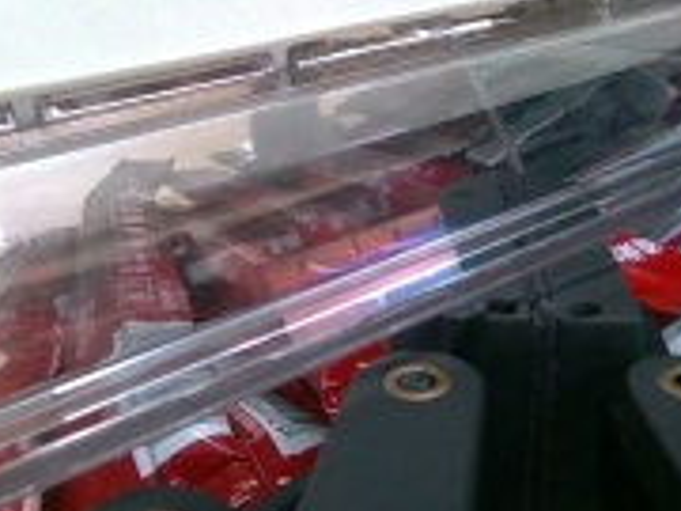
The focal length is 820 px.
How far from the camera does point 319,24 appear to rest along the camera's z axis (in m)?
0.155

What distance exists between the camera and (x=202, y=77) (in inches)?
5.58

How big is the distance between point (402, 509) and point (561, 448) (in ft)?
0.108

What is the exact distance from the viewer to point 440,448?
0.219ft

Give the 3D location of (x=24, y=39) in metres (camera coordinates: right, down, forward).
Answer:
(-0.049, -0.034, 0.138)

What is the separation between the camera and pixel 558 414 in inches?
3.39

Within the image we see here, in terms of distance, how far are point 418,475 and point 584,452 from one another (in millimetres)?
30

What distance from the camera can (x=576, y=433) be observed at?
0.282ft

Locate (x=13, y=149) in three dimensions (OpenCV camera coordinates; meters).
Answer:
(-0.045, -0.015, 0.121)

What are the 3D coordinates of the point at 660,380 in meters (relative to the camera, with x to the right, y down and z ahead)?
(0.030, 0.012, 0.074)

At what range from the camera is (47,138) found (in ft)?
0.408

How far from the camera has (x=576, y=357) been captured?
8.5 centimetres

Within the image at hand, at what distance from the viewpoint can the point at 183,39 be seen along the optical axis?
0.475ft

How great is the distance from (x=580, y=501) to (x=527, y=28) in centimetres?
12.9

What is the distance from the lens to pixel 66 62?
136 millimetres
